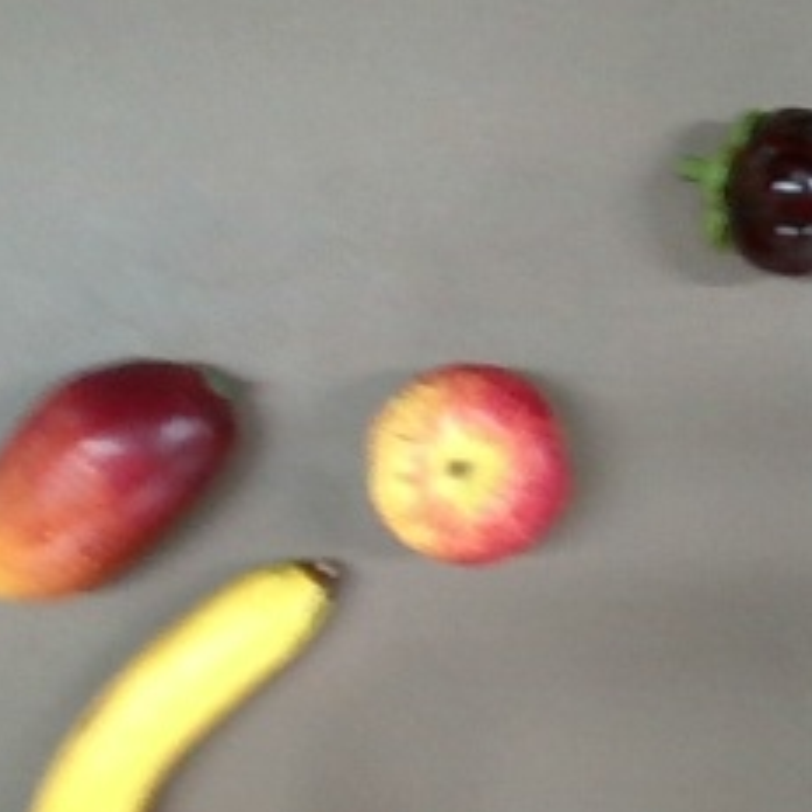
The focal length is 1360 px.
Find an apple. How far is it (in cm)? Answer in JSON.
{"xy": [467, 449], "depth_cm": 47.6}
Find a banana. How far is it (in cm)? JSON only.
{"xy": [250, 628], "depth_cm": 51.0}
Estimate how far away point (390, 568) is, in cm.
54.3
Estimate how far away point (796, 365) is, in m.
0.539
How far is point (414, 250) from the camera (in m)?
0.535
